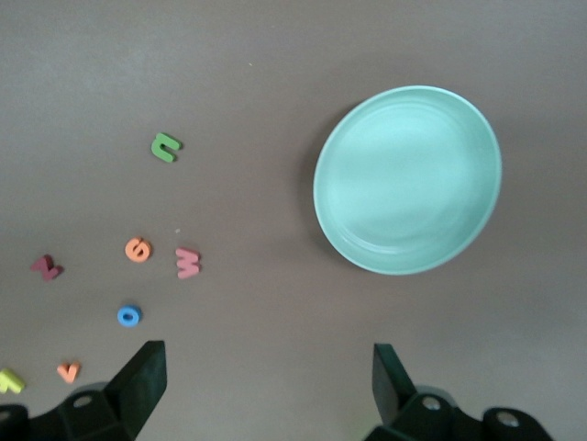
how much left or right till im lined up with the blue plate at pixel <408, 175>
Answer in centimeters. 13.5 to the right
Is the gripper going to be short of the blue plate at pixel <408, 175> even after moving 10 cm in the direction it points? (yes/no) Yes.
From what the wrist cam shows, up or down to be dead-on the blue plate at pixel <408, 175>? up
